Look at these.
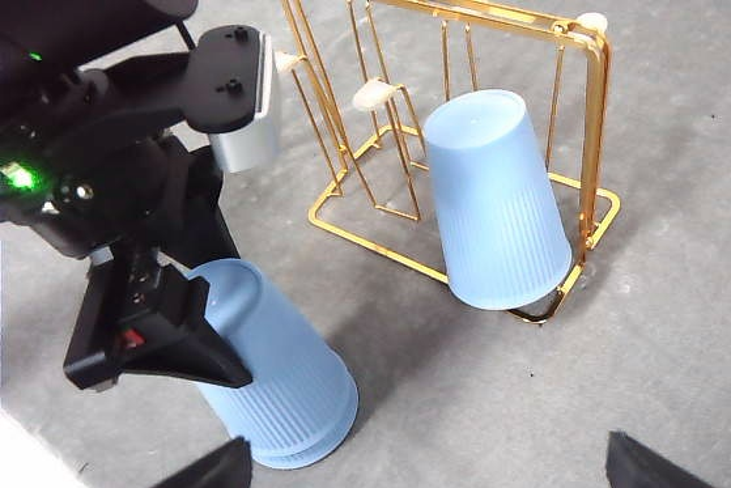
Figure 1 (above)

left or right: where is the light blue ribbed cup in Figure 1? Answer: right
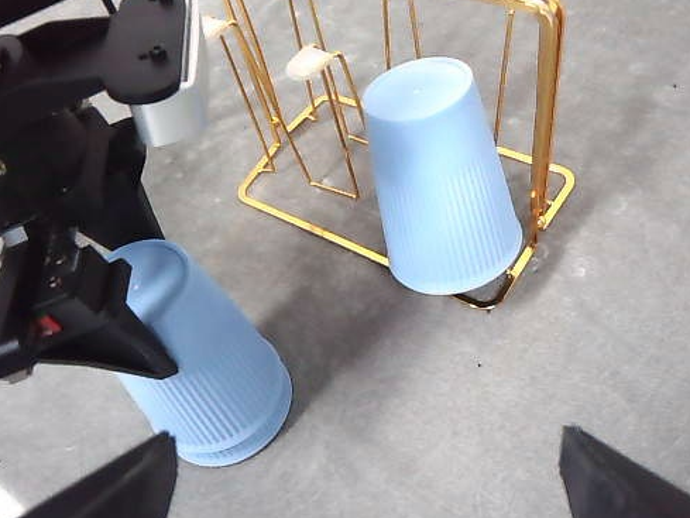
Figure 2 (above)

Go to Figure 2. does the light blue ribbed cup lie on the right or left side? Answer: right
